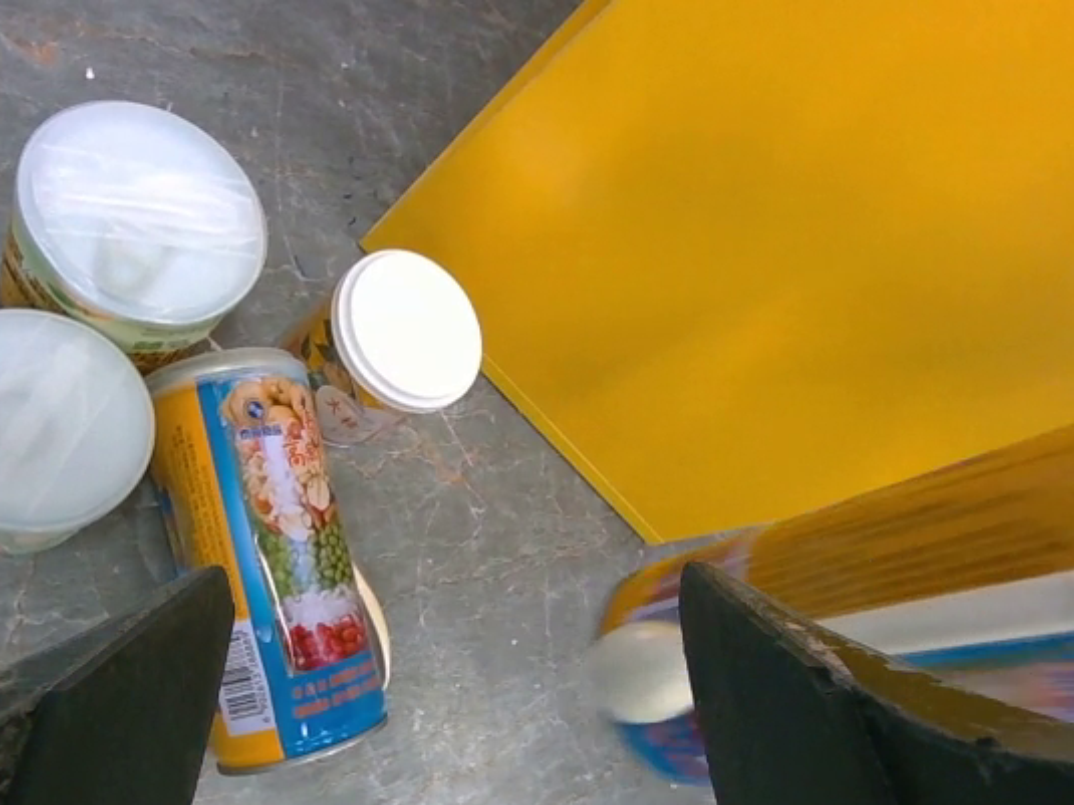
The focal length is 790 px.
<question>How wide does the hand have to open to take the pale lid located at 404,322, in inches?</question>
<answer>About 2.6 inches</answer>
